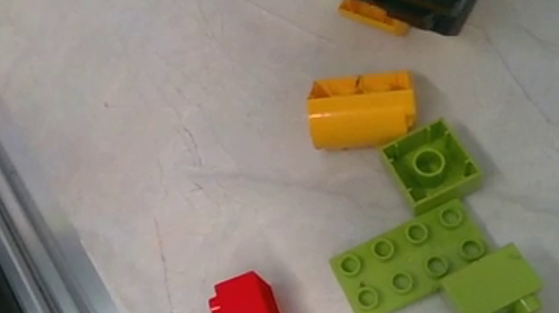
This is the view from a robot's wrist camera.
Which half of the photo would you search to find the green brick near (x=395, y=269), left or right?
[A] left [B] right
[B]
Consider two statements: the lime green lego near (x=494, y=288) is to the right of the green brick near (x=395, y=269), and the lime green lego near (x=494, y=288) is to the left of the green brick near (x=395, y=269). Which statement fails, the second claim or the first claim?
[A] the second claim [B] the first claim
[A]
